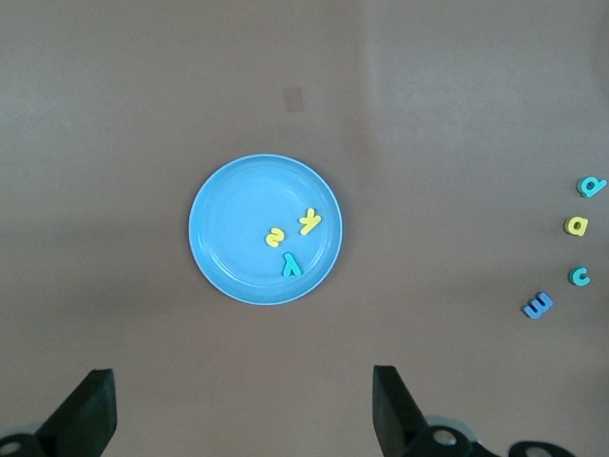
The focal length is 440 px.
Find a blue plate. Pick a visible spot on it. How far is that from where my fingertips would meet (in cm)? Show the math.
Where the fingertips would meet: pixel (246, 375), depth ≈ 16.4 cm
Blue plate: pixel (261, 194), depth ≈ 57.7 cm
Ahead = object depth - fingertip depth = 57.7 - 16.4 = 41.3 cm
Right of the fingertips ≈ -0.6 cm
Down from the fingertips ≈ -8.4 cm
Straight-line distance = sqrt(ahead^2 + right^2 + down^2) = sqrt(41.3^2 + (-0.6)^2 + (-8.4)^2) = 42.1 cm
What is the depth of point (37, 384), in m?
0.614
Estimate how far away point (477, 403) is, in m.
0.624
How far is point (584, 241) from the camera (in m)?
0.594
